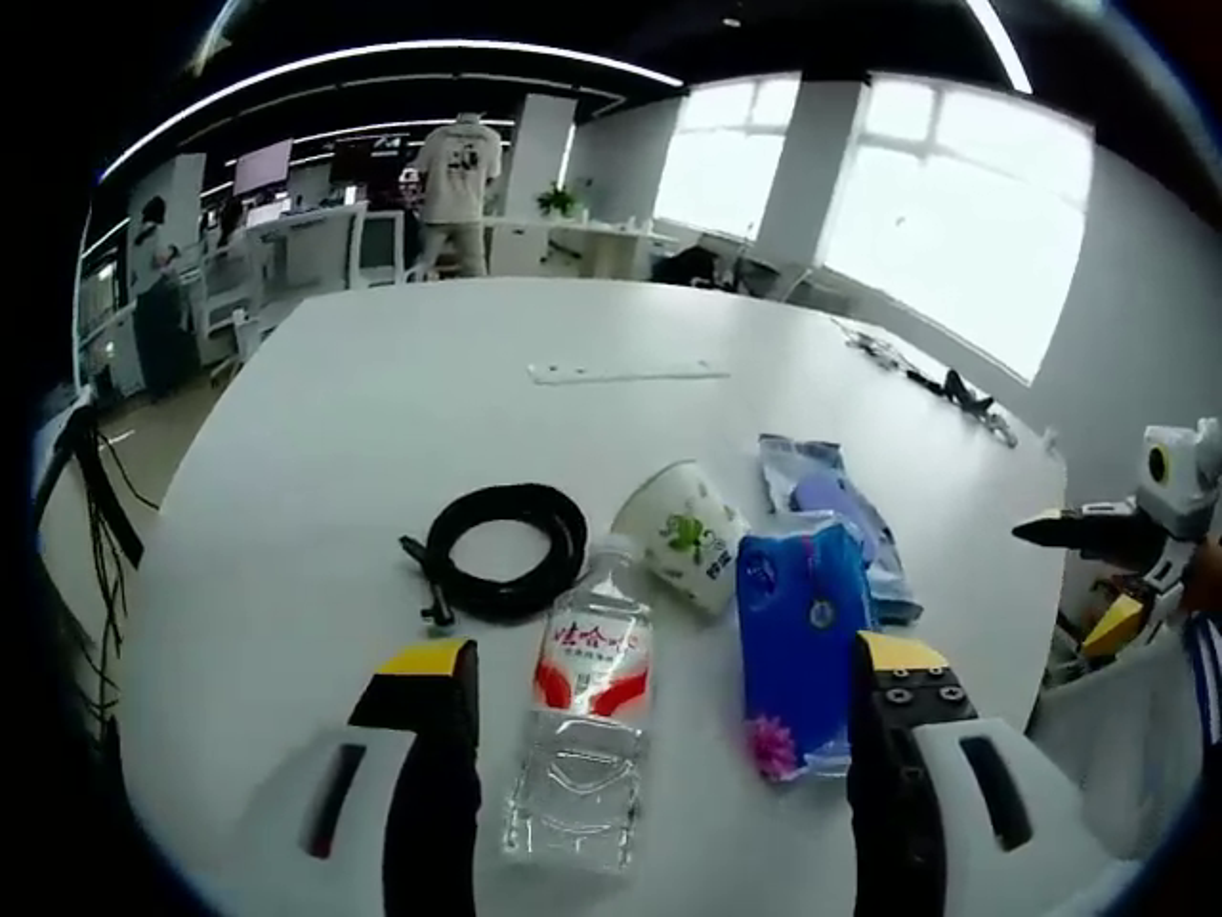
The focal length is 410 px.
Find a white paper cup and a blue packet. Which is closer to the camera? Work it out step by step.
White paper cup: pixel (690, 533), depth ≈ 22.3 cm
Blue packet: pixel (804, 591), depth ≈ 19.5 cm
Compare the depths: 19.5 < 22.3
Closer: blue packet
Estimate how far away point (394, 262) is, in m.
1.468
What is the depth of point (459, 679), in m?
0.080
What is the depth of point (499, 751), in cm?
14.7
